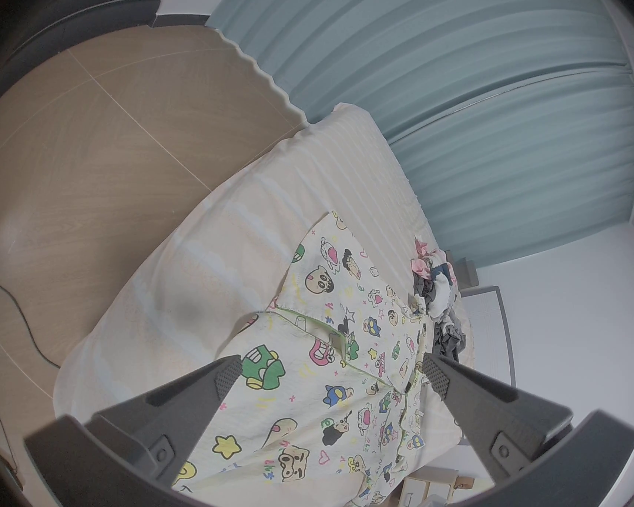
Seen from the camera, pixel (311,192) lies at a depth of 347 mm.
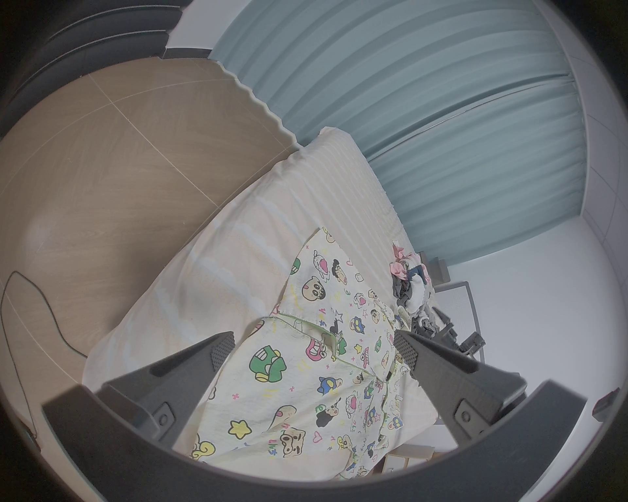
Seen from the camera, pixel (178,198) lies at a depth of 527 mm.
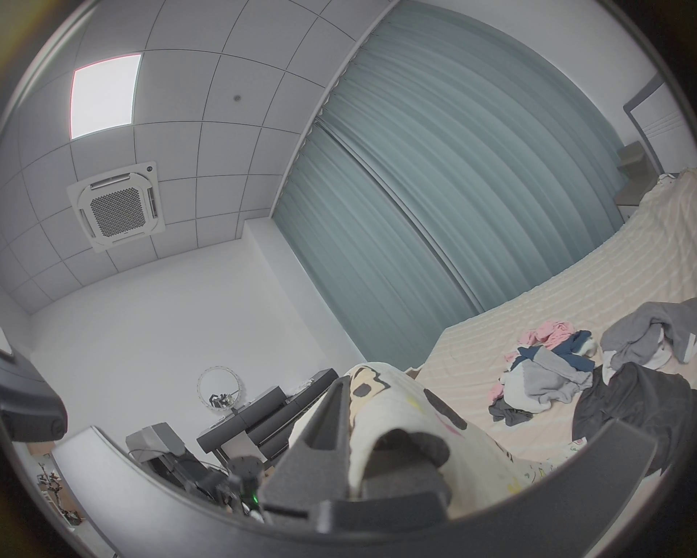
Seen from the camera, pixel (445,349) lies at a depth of 1092 mm.
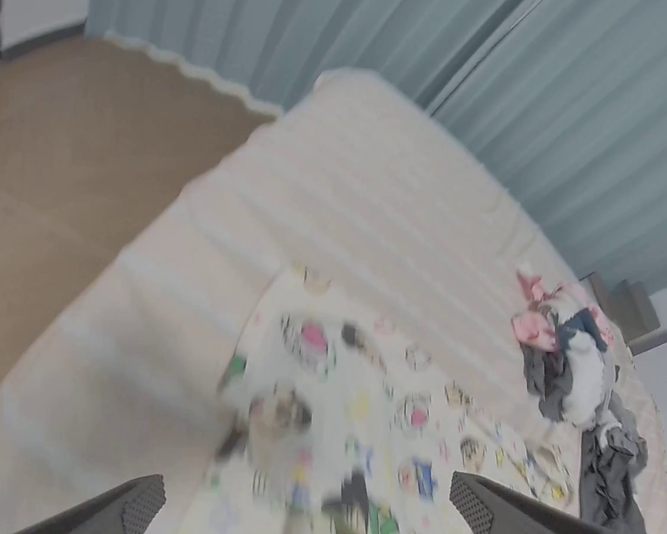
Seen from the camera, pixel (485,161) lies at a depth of 1290 mm.
